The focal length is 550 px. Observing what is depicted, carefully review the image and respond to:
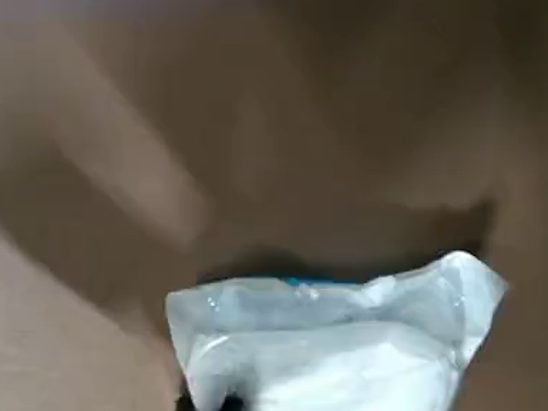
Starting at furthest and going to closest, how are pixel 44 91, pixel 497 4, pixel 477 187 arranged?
pixel 477 187 → pixel 497 4 → pixel 44 91

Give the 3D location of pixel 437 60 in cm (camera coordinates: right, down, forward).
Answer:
(3.8, -3.4, 13.3)

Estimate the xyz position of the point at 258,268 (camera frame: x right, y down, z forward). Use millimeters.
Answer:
(-4, 16, 143)

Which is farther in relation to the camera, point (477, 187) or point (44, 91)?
point (477, 187)

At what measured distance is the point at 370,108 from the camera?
13.3 centimetres

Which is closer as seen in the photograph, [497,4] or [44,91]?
[44,91]

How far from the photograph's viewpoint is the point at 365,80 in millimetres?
129

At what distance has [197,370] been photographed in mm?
140

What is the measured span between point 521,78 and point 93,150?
10.7 cm

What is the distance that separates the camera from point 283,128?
127 mm

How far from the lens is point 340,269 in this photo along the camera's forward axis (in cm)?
15.3

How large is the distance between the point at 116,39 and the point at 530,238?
0.445 ft

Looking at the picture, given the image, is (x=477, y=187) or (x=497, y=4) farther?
(x=477, y=187)

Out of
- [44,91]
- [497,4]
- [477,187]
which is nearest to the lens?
[44,91]

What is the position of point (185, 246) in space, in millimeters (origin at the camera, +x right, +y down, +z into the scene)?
(-21, 10, 132)

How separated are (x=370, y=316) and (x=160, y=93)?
0.08 meters

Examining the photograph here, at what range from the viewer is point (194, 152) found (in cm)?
12.2

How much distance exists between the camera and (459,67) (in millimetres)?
136

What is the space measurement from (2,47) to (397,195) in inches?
3.90

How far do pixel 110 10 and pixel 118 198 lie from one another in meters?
0.04

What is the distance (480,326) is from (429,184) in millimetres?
47

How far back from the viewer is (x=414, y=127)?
0.459ft

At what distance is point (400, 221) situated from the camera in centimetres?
15.2
